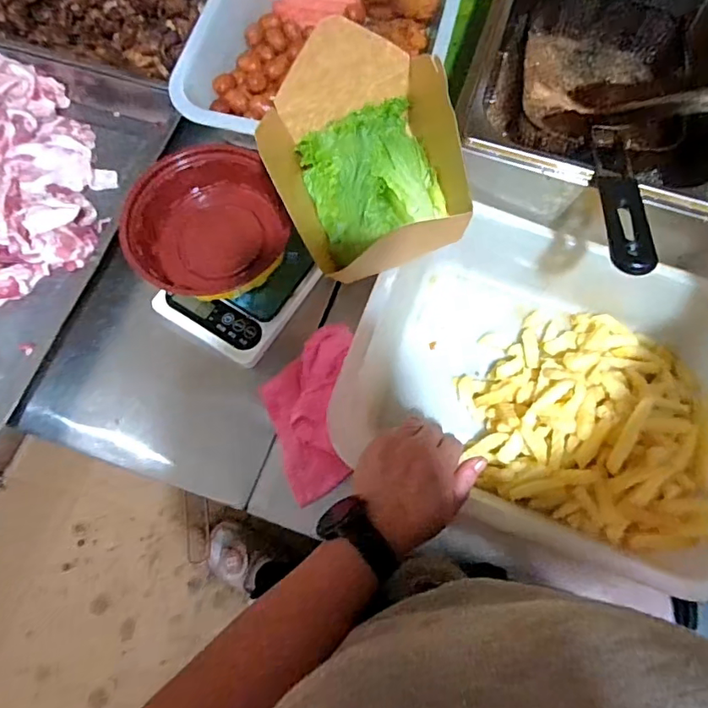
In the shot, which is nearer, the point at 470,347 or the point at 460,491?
the point at 460,491

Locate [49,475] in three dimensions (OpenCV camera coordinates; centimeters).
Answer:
(-69.3, 26.7, 130.9)

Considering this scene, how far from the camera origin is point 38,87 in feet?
2.19

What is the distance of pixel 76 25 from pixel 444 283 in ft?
2.03

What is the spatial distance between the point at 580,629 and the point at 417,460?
0.22 metres

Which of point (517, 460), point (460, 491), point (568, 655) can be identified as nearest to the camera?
point (568, 655)

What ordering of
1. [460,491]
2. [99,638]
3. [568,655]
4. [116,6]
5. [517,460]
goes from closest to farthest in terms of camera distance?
[568,655]
[460,491]
[517,460]
[116,6]
[99,638]

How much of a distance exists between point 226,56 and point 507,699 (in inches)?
28.05

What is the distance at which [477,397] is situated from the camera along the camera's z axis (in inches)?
22.14

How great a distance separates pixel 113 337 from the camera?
623 millimetres

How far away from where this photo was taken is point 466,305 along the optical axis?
0.61 m

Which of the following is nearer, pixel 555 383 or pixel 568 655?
pixel 568 655

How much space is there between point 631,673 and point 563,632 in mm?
39

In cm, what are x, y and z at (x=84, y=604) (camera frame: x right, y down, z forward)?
(-60.7, 55.9, 132.4)

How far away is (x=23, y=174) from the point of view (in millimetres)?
633

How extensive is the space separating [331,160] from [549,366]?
307mm

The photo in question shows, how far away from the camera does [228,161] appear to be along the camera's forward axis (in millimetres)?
582

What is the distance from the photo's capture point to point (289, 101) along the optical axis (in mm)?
501

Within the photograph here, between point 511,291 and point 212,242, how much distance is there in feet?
1.15

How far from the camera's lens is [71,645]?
1.32 metres

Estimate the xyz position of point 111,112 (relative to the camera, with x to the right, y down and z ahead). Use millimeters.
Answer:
(-316, -321, 695)

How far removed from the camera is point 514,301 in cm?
61.2
